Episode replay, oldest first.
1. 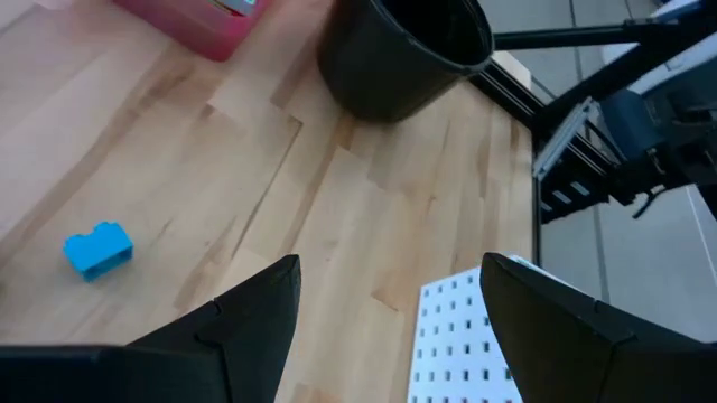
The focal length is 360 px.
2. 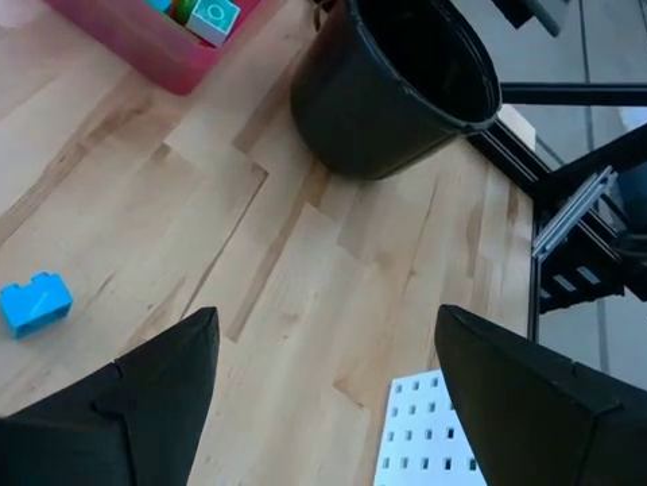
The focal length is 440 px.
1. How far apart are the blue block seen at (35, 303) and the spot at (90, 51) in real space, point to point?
around 0.221 m
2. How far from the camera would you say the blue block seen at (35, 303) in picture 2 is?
around 0.225 m
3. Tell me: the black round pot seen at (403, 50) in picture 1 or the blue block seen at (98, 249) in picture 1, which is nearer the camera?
the blue block
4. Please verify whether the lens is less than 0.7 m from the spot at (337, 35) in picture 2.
yep
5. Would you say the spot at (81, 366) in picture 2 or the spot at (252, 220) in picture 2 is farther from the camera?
the spot at (252, 220) in picture 2
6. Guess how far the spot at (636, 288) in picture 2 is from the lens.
around 0.744 m
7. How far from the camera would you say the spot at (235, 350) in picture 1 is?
around 0.062 m
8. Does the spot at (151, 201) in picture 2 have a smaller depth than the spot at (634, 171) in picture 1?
yep
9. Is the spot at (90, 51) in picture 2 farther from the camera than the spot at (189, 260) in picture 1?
yep
